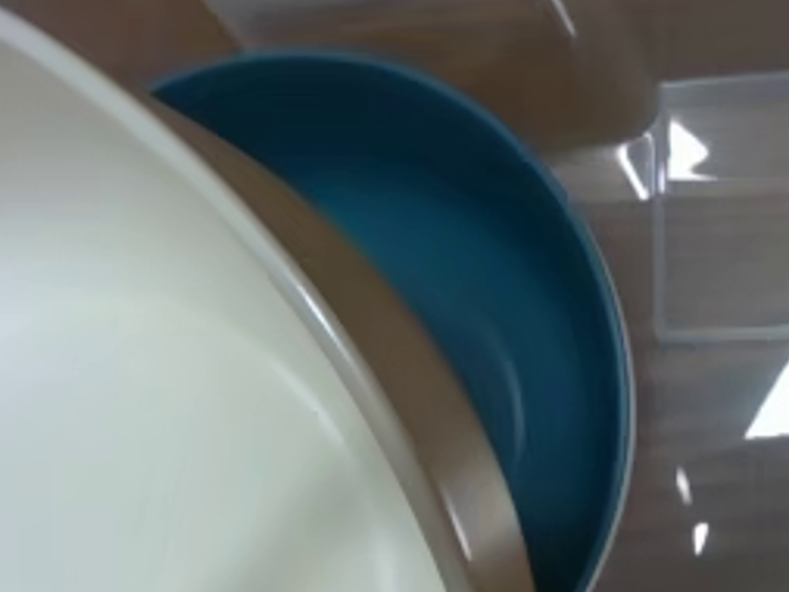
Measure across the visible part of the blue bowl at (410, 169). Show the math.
Actual span: about 12.6 cm
Opposite edges: (294, 54), (620, 507)
Apparent span = sqrt((620 - 294)^2 + (507 - 54)^2) = 558 px
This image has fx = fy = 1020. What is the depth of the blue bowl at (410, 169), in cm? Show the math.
Depth = focal length * actual span / apparent span = 1020 * 12.6 / 558 = 23.0 cm
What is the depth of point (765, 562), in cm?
28.2
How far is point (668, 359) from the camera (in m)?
0.29
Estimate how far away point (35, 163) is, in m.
0.14
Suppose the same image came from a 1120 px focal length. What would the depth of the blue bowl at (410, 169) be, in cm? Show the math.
Depth = focal length * actual span / apparent span = 1120 * 12.6 / 558 = 25.3 cm
